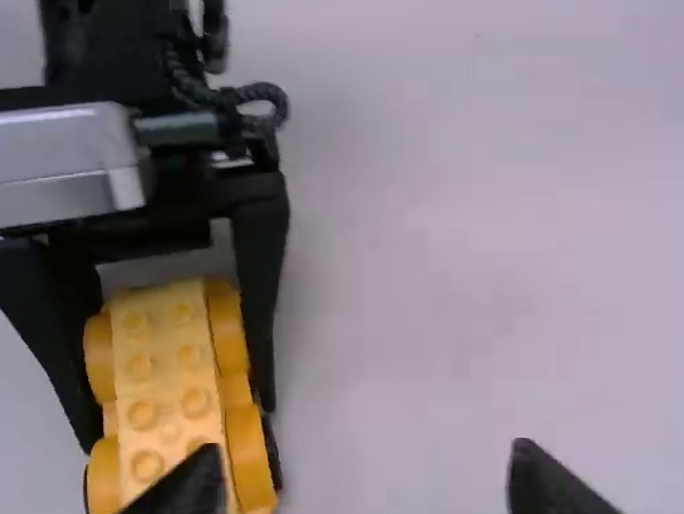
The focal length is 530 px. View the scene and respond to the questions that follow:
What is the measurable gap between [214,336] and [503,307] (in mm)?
130

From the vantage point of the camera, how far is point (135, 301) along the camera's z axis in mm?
190

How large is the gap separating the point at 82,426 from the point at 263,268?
8.5cm

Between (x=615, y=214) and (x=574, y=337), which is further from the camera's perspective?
(x=615, y=214)

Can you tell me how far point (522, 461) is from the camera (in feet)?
0.276

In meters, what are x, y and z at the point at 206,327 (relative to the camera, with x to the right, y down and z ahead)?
(-0.047, 0.025, 0.186)

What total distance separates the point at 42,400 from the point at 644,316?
10.37 inches

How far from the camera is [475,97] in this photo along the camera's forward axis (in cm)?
32.1

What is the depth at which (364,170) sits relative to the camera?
0.285m

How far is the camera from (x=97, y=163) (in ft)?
0.379

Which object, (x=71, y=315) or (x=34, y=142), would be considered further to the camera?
(x=71, y=315)

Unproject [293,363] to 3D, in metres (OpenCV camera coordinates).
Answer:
(-0.020, 0.045, 0.222)

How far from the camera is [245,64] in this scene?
33.3cm

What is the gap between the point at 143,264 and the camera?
0.249 metres

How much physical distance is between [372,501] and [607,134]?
0.812 ft

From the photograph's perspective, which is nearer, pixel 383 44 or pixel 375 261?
pixel 375 261

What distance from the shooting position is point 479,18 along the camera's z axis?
0.368 m

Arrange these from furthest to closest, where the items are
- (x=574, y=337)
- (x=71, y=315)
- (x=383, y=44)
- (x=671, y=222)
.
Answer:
(x=383, y=44) → (x=671, y=222) → (x=574, y=337) → (x=71, y=315)

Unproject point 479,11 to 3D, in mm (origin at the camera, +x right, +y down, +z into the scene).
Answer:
(98, -174, 373)

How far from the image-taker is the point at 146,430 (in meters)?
0.165

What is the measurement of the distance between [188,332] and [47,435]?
0.247 feet

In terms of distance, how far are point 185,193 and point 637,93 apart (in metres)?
0.298

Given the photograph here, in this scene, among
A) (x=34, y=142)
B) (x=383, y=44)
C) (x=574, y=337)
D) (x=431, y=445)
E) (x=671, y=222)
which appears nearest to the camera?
(x=34, y=142)
